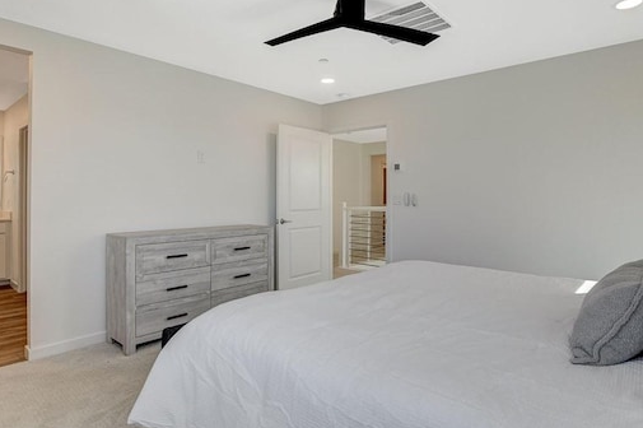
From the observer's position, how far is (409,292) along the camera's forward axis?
6.50ft

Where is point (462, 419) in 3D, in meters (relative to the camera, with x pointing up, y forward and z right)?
(-0.47, 0.91, 0.32)

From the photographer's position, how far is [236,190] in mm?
4156

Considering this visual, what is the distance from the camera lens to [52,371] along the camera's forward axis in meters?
2.62

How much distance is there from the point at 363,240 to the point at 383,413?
234 inches

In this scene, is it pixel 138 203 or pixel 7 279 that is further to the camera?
pixel 7 279

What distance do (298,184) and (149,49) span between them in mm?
2145

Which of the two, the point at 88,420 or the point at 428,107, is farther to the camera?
the point at 428,107

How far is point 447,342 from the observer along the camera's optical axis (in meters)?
1.32

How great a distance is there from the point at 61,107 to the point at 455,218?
11.8ft

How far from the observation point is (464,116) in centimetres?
380

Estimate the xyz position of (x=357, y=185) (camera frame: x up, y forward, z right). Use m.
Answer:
(0.67, 8.68, 0.81)

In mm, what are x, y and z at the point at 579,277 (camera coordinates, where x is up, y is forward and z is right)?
(-518, 3255, 2157)

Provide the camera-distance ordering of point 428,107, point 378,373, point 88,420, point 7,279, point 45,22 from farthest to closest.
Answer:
1. point 7,279
2. point 428,107
3. point 45,22
4. point 88,420
5. point 378,373

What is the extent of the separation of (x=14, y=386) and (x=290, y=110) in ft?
11.9

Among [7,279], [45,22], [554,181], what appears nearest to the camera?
[45,22]

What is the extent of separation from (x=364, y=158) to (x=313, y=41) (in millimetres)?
5884

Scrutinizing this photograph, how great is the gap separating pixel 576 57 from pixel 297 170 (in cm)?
292

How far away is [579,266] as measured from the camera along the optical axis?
10.6 ft

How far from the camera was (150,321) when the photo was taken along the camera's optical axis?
3.00 meters

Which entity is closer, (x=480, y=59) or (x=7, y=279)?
(x=480, y=59)

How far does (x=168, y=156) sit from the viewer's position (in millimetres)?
3541

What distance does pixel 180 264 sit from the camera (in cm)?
314
